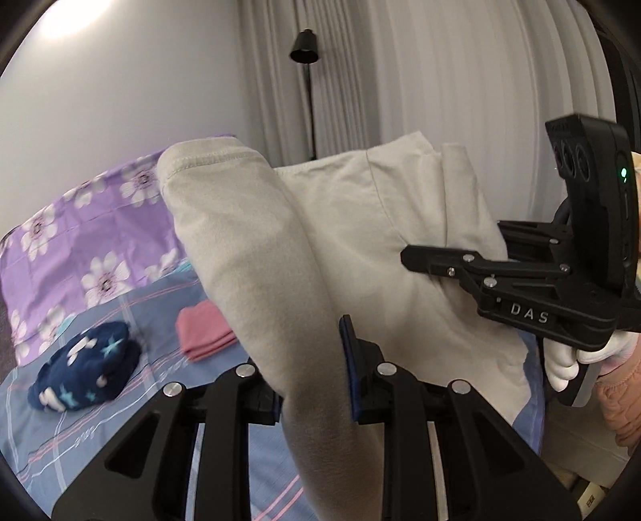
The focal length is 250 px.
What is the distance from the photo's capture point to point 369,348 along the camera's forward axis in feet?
0.309

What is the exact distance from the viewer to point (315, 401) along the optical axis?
7.8cm

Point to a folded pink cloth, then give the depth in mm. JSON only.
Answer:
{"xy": [203, 329], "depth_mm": 394}

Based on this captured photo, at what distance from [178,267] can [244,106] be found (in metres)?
1.208

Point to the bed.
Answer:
[120,400]

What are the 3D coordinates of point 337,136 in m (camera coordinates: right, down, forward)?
(0.102, -0.612, 1.114)

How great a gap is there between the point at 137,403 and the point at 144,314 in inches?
13.21

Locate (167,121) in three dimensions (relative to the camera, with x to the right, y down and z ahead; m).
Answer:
(-0.837, -0.769, 1.018)

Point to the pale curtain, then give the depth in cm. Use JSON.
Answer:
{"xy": [461, 79], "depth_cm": 64.1}

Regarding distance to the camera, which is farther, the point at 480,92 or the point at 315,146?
the point at 315,146

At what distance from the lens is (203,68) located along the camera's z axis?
106.7cm

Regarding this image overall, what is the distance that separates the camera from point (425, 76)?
729 mm

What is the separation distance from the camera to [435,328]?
0.161m

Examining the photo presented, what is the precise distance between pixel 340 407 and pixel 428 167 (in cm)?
15.0

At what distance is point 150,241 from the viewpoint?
874mm

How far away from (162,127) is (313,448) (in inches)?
58.77

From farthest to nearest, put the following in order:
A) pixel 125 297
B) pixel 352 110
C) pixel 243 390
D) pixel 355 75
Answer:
pixel 352 110
pixel 355 75
pixel 125 297
pixel 243 390

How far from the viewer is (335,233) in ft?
0.520

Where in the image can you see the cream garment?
[321,239]

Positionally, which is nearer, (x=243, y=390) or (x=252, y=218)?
(x=243, y=390)

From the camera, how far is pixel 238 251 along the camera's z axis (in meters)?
0.087
